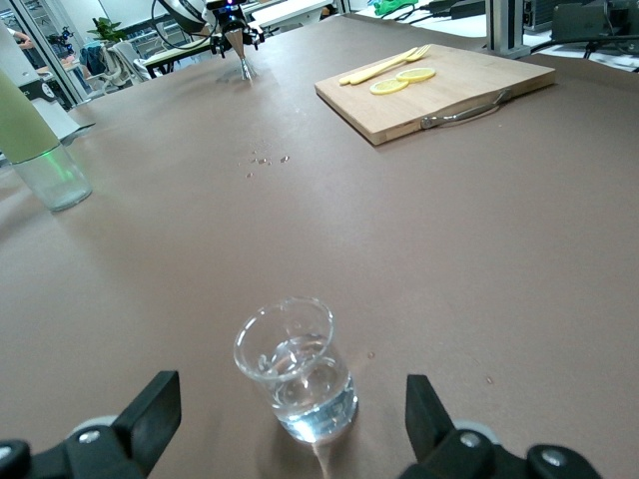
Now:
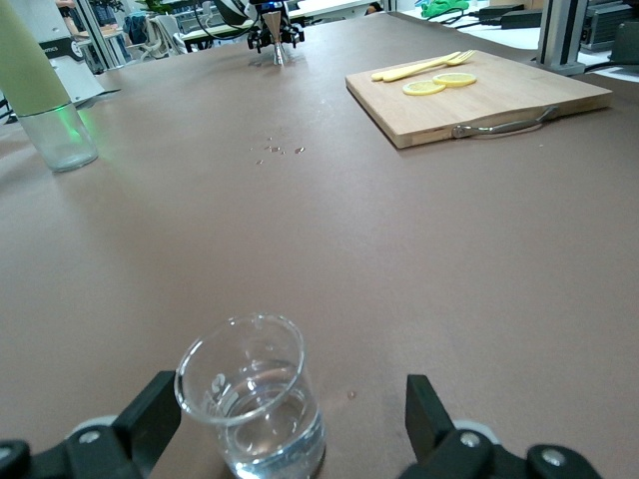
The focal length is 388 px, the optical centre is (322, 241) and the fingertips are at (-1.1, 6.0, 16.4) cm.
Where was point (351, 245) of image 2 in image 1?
[348, 236]
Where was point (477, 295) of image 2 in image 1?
[463, 261]
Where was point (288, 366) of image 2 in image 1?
[321, 339]
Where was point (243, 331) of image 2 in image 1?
[277, 315]
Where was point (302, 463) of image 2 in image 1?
[341, 413]
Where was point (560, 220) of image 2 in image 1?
[525, 189]
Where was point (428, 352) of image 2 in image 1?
[429, 312]
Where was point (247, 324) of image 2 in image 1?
[277, 309]
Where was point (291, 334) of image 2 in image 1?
[319, 310]
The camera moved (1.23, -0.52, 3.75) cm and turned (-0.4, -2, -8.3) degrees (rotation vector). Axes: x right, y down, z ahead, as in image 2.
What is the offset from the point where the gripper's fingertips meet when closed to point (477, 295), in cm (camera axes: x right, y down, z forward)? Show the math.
In image 1: (463, 261)
Lens distortion: small
Without the rotation = (463, 261) rotated by (0.4, 2, 8.3) degrees = (474, 280)
Parallax in y = 280 - 295 = -15 px
Pixels from centre = 280 - 241 = 39 px
Depth = (focal length × move down - pixels from centre × move ahead) / parallax = (388 × (-0.52) - 39 × 3.75) / (-15) = (-201.76 - 146.25) / (-15) = -348.01 / (-15) = 23.2 cm
Right of the camera = (x - centre x) × depth / focal length = (477 - 322) × 23.2 / 388 = 9.3 cm
Down from the camera = (y - centre y) × depth / focal length = (295 - 241) × 23.2 / 388 = 3.2 cm
From the fingertips = (right, down, depth) - fingertips = (9.3, 3.2, 23.2) - (-1.1, 6.0, 16.4) = (10.4, -2.8, 6.8) cm
Between the fingers? no
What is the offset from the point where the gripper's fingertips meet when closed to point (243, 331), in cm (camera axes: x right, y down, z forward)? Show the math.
In image 1: (277, 315)
Lens distortion: small
Without the rotation = (277, 315) rotated by (0.4, 2, 8.3) degrees = (281, 306)
Parallax in x = 281 - 243 = 38 px
Pixels from centre = 281 - 322 = -41 px
Depth = (focal length × move right - pixels from centre × move ahead) / parallax = (388 × 1.23 - (-41) × 3.75) / 38 = (477.24 - (-153.75)) / 38 = 630.99 / 38 = 16.6 cm
Right of the camera = (x - centre x) × depth / focal length = (243 - 322) × 16.6 / 388 = -3.4 cm
Down from the camera = (y - centre y) × depth / focal length = (331 - 241) × 16.6 / 388 = 3.9 cm
From the fingertips = (right, down, depth) - fingertips = (-3.4, 3.9, 16.6) - (-1.1, 6.0, 16.4) = (-2.3, -2.1, 0.2) cm
Between the fingers? no
